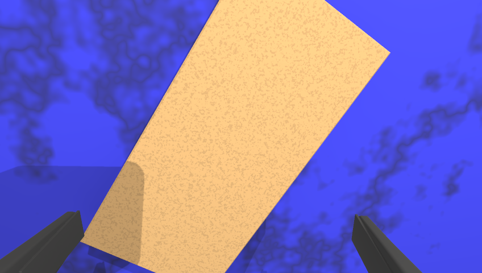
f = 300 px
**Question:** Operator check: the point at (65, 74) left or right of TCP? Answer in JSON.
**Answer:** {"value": "left"}

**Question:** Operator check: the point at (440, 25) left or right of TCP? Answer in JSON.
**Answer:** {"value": "right"}

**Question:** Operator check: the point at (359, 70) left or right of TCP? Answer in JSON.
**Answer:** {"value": "right"}

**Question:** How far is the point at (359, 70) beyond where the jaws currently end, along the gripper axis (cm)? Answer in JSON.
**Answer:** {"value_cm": 5.3}

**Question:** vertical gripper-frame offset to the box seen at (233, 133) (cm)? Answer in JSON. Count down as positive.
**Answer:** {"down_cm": -2.0}

